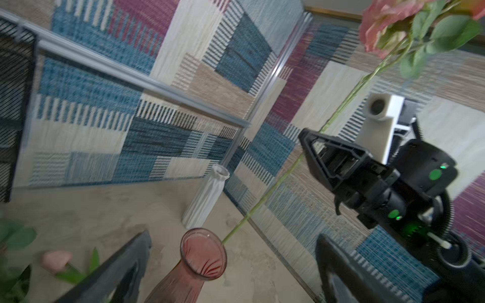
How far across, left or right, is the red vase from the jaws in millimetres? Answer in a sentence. The TCP must translate sideways to align with the red vase, by 110mm left.
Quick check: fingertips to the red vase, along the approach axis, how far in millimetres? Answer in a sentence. Along where the gripper points, the separation between its tips and the red vase is 112mm.
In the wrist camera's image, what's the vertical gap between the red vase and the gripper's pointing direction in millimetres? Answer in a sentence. The up/down offset of the red vase from the tool axis, in the gripper's frame, is 274mm down.
